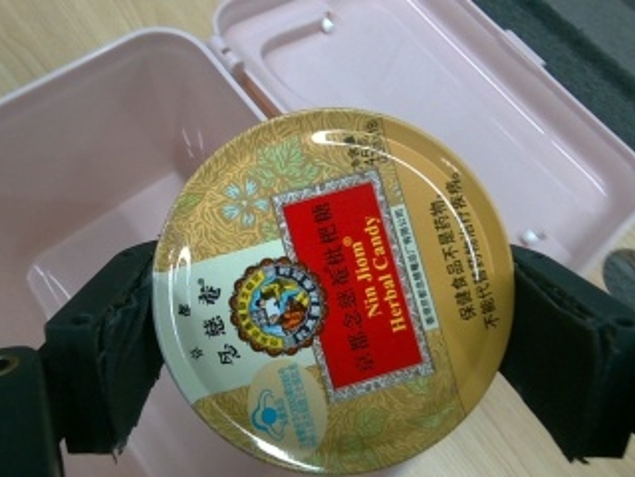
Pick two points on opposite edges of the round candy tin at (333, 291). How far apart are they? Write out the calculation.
Actual size ≈ 6.6 cm
Endpoints: (155, 291), (512, 291)
Size in the image = 512 - 155 = 357 px
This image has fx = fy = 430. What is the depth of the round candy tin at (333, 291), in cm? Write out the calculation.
Depth = focal length · actual size / size in the image = 430 · 6.6 / 357 = 7.9 cm
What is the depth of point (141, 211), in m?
0.306
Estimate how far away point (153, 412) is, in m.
0.265
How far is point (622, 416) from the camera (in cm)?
6.5
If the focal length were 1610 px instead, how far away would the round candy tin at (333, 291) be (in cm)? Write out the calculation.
Depth = focal length · actual size / size in the image = 1610 · 6.6 / 357 = 29.8 cm
